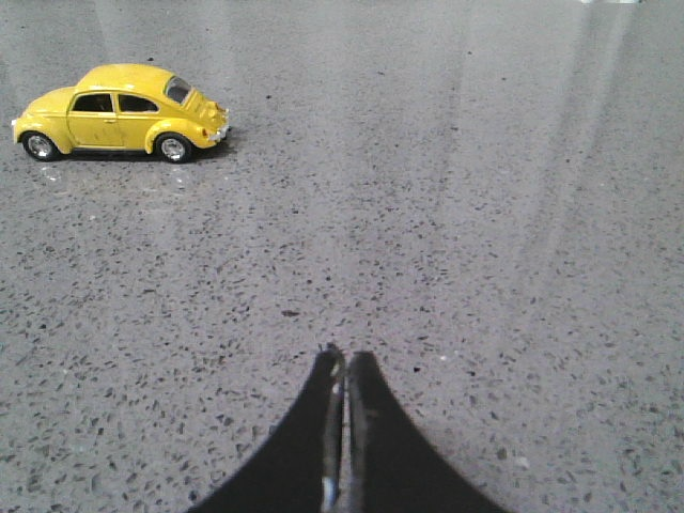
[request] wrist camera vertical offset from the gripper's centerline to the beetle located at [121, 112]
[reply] 3.9cm up
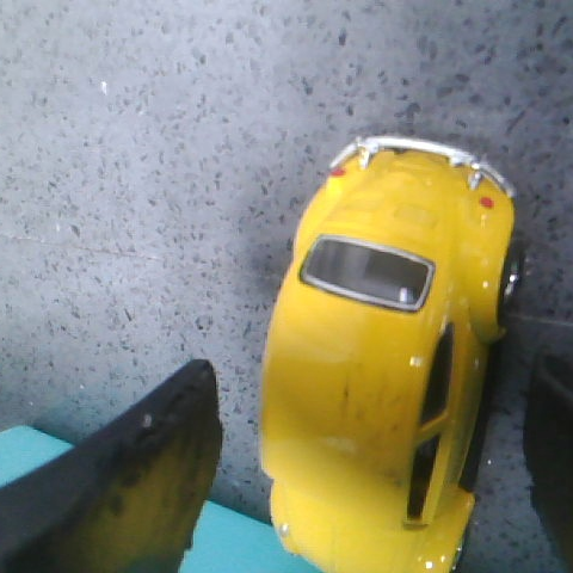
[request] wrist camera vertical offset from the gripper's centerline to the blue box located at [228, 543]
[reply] 5.9cm down
